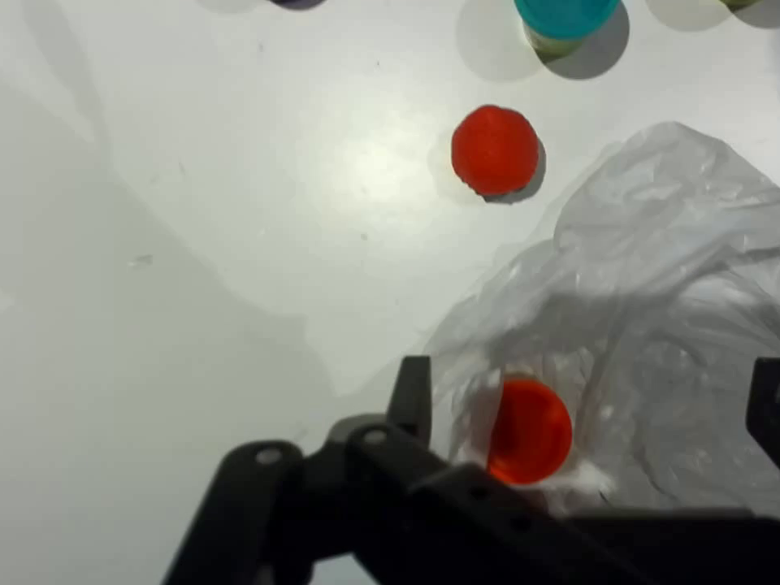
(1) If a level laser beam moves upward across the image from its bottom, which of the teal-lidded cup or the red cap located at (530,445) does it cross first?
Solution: the red cap
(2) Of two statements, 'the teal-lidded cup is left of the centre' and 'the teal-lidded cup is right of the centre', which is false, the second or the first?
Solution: the first
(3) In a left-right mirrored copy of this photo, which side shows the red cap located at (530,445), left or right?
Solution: left
